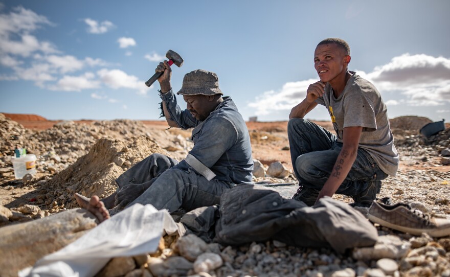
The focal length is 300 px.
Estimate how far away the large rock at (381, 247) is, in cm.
170.4
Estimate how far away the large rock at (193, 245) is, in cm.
188.3
